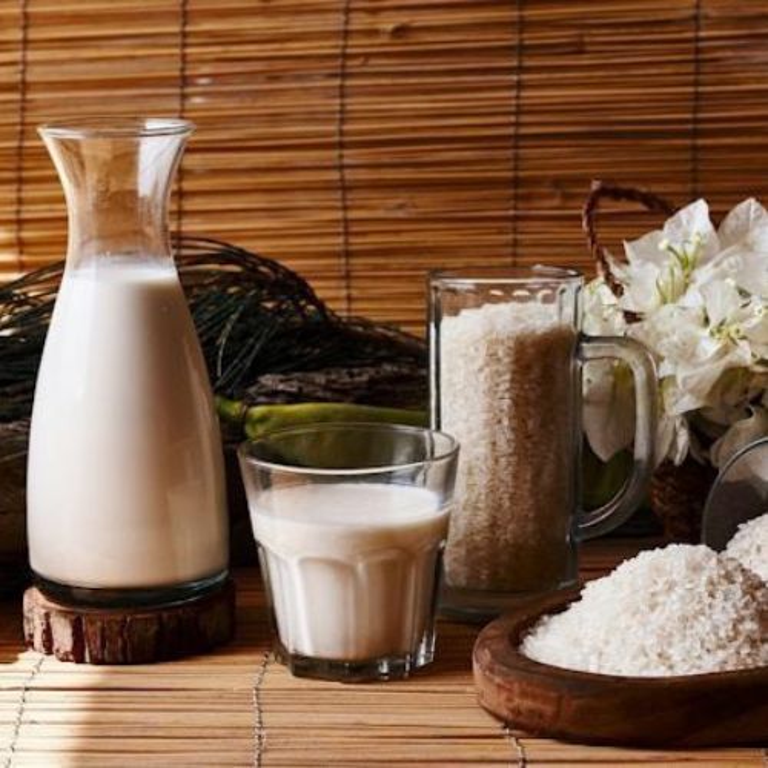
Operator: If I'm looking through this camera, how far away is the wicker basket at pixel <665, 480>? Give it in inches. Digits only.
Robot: 55.3
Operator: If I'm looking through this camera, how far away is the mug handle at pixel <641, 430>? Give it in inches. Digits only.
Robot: 50.9
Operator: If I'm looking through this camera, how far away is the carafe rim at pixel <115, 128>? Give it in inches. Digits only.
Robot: 47.6
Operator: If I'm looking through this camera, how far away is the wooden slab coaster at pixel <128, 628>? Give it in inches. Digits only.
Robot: 48.1
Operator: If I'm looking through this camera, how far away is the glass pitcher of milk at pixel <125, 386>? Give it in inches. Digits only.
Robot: 47.6
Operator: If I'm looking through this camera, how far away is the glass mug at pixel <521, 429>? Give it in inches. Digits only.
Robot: 49.8
